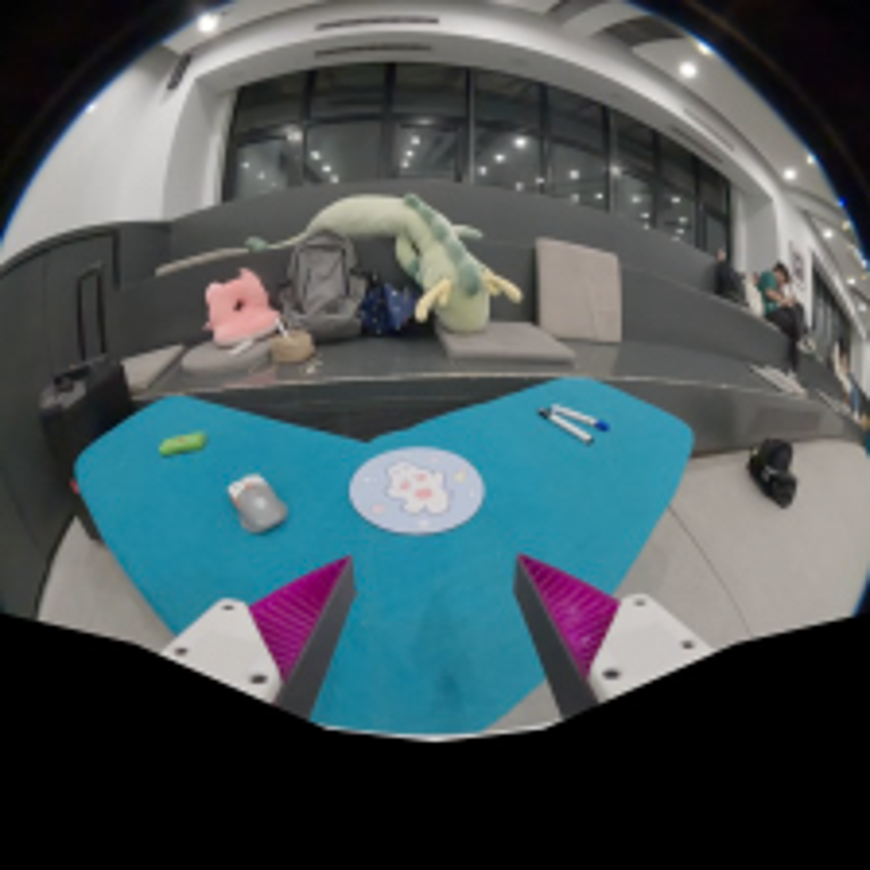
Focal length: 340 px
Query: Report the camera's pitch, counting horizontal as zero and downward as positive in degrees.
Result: ~30°
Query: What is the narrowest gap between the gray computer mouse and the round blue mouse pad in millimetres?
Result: ~98 mm
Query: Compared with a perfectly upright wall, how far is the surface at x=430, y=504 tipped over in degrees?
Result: ~90°
